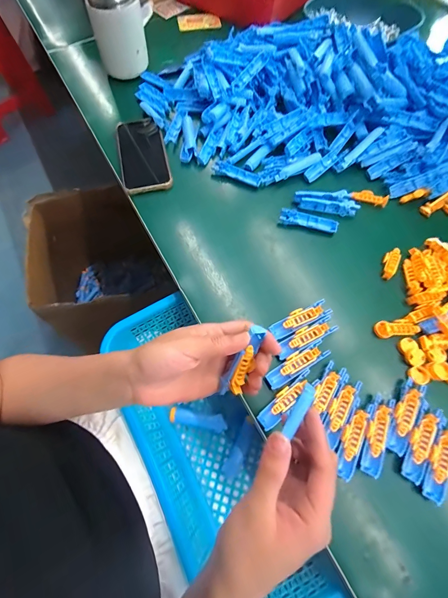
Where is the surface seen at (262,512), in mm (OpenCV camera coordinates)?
(24, 144, 207)

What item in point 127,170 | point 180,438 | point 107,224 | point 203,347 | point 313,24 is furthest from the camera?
point 107,224

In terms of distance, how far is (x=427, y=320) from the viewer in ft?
1.198

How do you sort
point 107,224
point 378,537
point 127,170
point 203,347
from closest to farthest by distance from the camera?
point 203,347 → point 378,537 → point 127,170 → point 107,224

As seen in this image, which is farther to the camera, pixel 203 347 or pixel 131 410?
pixel 131 410

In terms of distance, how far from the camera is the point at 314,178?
1.465 ft

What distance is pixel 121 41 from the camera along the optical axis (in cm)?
47.3

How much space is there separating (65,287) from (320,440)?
1.147 metres

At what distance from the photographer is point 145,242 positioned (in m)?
1.084

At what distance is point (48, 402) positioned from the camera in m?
0.298

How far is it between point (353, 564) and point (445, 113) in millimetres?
573

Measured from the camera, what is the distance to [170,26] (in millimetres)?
620

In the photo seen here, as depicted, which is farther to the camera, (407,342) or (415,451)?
(407,342)

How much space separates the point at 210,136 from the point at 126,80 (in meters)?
0.233

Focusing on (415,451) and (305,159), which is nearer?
(415,451)

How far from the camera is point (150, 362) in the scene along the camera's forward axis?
236 millimetres

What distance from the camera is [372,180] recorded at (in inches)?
17.76

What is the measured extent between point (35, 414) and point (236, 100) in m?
0.537

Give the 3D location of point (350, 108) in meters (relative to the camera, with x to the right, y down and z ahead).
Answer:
(0.196, -0.302, 0.473)

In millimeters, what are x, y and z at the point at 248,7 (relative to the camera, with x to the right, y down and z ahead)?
(46, -589, 578)

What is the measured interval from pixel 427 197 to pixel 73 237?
3.282ft

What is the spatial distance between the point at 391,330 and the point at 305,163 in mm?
262

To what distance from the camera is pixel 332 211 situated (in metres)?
0.427
